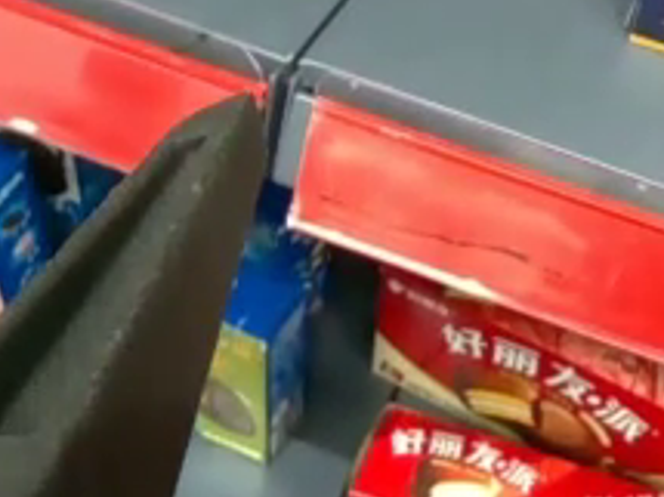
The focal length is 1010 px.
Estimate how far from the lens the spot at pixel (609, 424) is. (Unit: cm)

62.2 cm

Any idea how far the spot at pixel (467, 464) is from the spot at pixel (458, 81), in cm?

31.5 cm

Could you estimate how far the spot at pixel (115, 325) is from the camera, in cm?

9.4 cm

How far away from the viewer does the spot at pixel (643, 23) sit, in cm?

31.5 cm

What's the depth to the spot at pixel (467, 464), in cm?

56.9 cm

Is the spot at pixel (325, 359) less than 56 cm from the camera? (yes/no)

No

